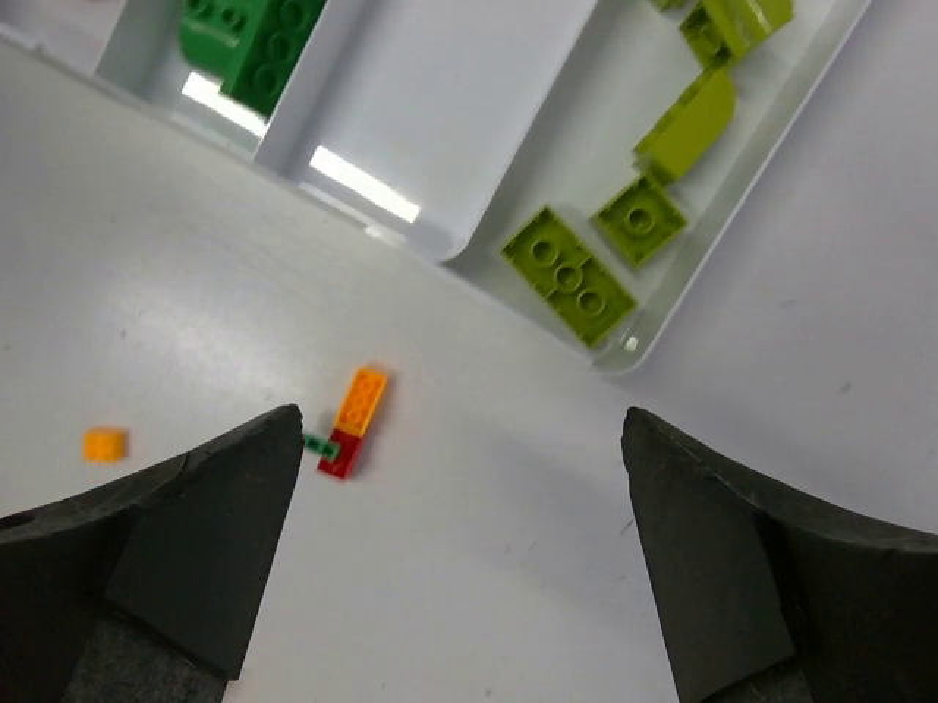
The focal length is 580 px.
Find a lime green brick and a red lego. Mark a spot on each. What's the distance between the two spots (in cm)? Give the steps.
Lime green brick: at (545, 252), depth ≈ 27.2 cm
Red lego: at (340, 469), depth ≈ 28.9 cm
Offset across the image ≈ 14.6 cm
Depth offset = 28.9 - 27.2 = 1.7 cm
Distance = √(offset across the image² + depth offset²) = √(14.6² + 1.7²) = 14.7 cm
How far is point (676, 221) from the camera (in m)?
0.268
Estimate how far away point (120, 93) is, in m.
0.265
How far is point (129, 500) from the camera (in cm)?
8.6
